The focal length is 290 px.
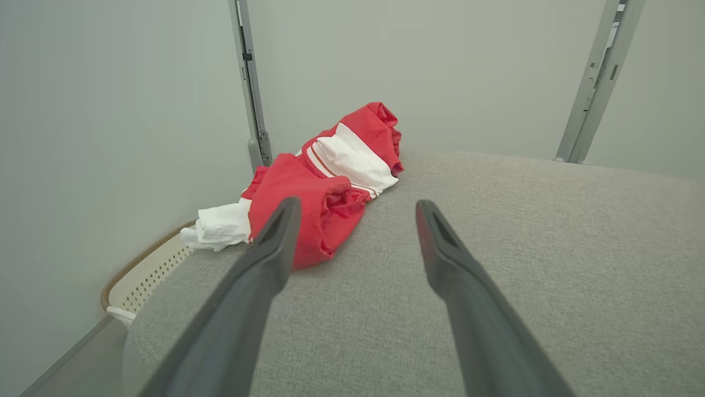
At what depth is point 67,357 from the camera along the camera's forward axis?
487mm

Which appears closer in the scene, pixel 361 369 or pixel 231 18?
pixel 361 369

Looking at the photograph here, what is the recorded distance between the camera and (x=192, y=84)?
678 millimetres

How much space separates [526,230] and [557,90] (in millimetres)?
647

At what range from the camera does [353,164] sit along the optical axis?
0.407 meters

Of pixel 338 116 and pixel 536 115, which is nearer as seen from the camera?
pixel 536 115

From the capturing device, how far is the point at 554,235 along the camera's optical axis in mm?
317

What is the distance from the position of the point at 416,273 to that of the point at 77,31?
62.8cm

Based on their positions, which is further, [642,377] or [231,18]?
[231,18]

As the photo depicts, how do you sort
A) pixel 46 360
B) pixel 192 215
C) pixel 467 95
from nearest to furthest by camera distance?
pixel 46 360 < pixel 192 215 < pixel 467 95

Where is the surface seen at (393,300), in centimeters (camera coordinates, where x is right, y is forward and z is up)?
(3.7, 26.0, -9.1)

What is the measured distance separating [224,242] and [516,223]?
0.332 meters

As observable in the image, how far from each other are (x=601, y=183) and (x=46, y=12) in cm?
86.1

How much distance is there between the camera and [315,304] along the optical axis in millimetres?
262

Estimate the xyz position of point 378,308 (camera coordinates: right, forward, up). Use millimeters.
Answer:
(23, 255, -97)

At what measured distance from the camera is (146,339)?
0.843 ft

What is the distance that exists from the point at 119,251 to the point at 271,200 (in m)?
0.478

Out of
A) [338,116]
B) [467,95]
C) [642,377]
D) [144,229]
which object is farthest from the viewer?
[338,116]

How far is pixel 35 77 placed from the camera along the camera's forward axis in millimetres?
389

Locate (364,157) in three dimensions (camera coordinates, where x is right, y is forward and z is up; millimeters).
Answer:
(18, 421, 61)

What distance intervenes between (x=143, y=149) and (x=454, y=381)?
671 mm

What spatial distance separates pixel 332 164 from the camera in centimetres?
42.1

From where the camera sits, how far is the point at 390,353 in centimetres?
22.7
